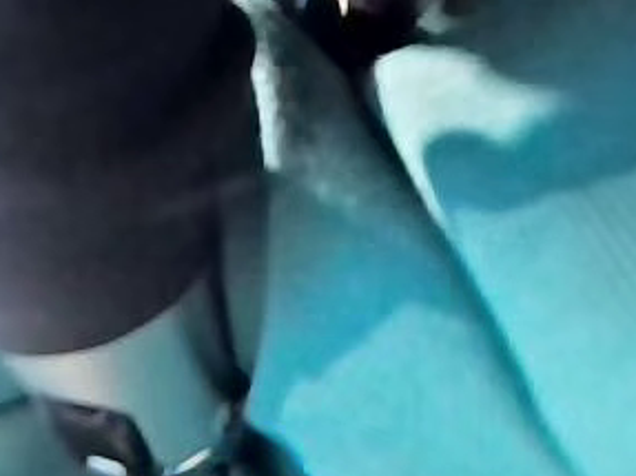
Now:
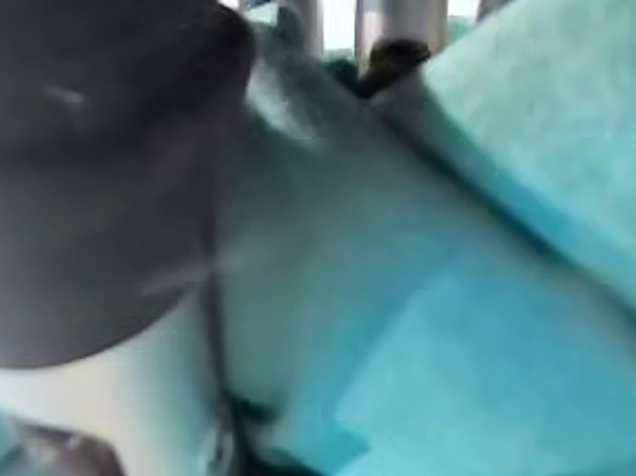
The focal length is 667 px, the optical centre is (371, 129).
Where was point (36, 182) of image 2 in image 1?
on the gripper
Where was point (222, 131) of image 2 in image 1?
on the gripper
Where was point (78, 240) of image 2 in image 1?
on the gripper
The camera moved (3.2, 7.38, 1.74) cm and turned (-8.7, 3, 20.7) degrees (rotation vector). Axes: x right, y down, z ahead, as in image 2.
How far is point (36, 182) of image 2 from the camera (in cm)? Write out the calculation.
In image 1: it moves with the camera, so can't triangulate
Estimated depth ≈ 6.2 cm
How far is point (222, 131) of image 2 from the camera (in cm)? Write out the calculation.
In image 1: it moves with the camera, so can't triangulate
Estimated depth ≈ 7.2 cm
